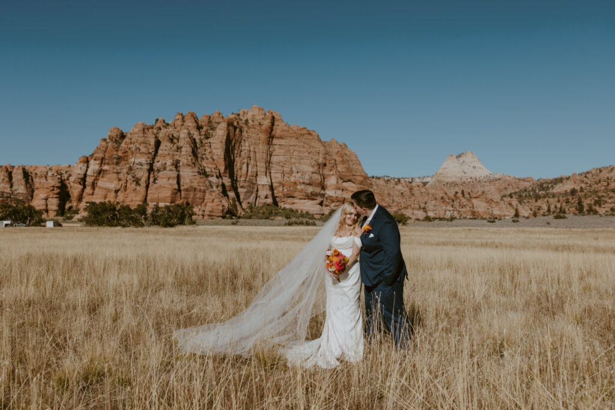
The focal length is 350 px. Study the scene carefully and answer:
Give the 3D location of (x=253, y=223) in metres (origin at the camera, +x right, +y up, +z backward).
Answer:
(-10.34, -3.58, -67.94)

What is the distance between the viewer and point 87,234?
28.2 m

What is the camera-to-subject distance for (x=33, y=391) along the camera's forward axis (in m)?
2.96

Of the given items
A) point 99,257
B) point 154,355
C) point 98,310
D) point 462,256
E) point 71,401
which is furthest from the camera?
point 462,256

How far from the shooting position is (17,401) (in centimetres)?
313

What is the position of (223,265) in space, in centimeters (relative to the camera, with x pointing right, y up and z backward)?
(-259, -186, -1082)

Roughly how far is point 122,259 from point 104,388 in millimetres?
9225

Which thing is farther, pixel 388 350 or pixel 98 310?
pixel 98 310

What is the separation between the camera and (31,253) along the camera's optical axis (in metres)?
12.7

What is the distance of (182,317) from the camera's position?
5.61 meters

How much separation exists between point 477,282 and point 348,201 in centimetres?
509

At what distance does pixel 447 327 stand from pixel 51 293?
24.2 ft

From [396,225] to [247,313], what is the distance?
2.40m

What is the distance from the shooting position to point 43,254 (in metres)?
12.7

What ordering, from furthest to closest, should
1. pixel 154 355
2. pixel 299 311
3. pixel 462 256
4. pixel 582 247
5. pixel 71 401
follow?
pixel 582 247
pixel 462 256
pixel 299 311
pixel 154 355
pixel 71 401

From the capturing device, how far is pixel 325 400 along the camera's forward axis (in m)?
3.18

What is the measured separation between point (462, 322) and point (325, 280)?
2653 mm

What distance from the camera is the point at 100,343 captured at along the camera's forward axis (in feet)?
13.4

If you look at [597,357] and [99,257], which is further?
[99,257]

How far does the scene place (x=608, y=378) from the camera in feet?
11.3

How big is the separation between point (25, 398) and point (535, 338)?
546 centimetres

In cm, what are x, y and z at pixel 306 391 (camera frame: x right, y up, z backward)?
(-1, -183, -345)

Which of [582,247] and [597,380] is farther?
[582,247]
